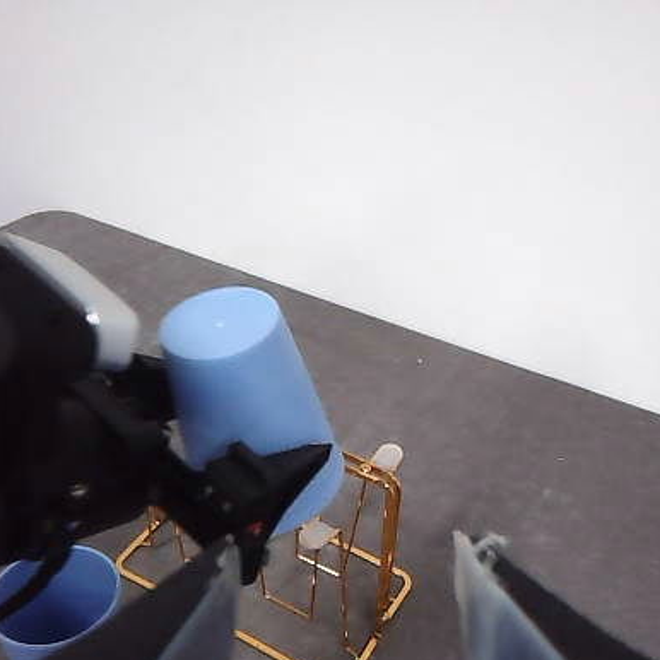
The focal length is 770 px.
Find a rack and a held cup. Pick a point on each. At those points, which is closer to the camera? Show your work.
Rack: at (392, 546), depth: about 55.1 cm
Held cup: at (238, 402), depth: about 32.1 cm
Comparison: 32.1 < 55.1
Closer: held cup
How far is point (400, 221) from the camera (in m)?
0.892
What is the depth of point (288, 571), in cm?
65.8
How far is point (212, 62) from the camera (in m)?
0.876
